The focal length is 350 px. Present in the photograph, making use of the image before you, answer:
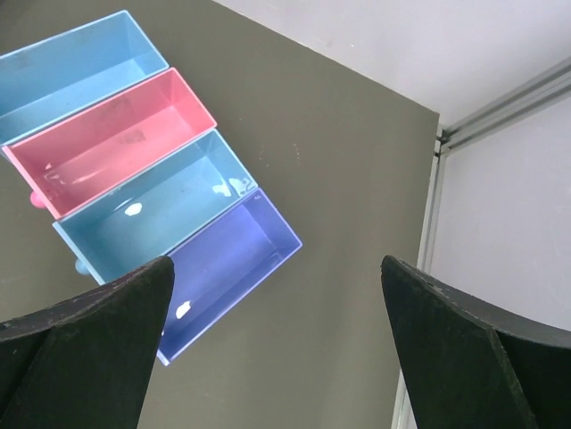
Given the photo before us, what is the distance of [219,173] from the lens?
0.408 meters

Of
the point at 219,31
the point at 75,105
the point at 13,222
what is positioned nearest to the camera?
the point at 13,222

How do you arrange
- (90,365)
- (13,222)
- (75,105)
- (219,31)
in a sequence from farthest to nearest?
(219,31) > (75,105) > (13,222) > (90,365)

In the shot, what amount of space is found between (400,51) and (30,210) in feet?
1.564

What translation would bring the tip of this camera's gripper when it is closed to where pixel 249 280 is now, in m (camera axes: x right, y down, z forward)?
(-0.034, 0.045, 0.218)

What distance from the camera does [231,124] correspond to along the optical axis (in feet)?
1.423

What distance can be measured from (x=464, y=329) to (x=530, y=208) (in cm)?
41.8

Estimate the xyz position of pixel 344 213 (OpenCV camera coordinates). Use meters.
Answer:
(0.078, -0.006, 0.459)

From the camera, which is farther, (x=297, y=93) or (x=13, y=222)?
(x=297, y=93)

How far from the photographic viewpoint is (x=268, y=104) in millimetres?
457

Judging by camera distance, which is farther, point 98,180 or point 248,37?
point 248,37

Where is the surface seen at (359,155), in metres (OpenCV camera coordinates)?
(0.102, -0.087, 0.486)

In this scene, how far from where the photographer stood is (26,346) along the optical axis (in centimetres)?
6.4

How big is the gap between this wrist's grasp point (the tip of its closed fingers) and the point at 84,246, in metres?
0.246

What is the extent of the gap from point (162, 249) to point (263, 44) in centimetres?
30.5

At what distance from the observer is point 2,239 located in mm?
331

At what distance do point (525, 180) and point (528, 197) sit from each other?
0.025m

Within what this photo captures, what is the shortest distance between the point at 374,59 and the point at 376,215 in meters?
0.220

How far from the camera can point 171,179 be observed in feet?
1.285

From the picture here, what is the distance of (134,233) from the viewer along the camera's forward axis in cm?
36.8

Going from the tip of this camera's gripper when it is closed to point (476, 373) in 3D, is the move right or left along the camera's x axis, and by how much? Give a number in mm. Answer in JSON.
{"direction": "right", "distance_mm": 46}

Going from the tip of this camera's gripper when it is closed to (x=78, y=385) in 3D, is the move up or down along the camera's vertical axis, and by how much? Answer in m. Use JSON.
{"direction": "down", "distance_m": 0.019}

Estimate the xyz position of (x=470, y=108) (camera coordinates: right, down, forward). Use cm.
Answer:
(28.1, -16.5, 52.5)

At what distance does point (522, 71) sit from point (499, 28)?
0.254 ft

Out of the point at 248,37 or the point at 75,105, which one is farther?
the point at 248,37

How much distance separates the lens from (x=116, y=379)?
0.321 feet

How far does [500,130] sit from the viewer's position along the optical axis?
0.497 metres
